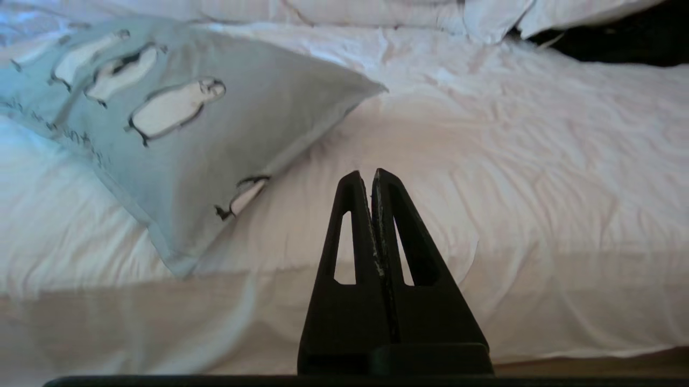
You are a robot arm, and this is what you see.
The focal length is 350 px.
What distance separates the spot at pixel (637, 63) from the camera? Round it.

Its depth is about 94 cm.

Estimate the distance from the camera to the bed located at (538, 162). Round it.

Roughly 54 cm.

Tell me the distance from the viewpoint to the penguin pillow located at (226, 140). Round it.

The penguin pillow located at (226, 140) sits about 39 cm away.

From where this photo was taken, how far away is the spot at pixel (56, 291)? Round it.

Somewhere near 40 cm.

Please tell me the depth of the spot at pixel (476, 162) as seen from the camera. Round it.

The spot at pixel (476, 162) sits about 54 cm away.

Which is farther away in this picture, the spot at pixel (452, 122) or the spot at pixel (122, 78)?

The spot at pixel (452, 122), I'd say.

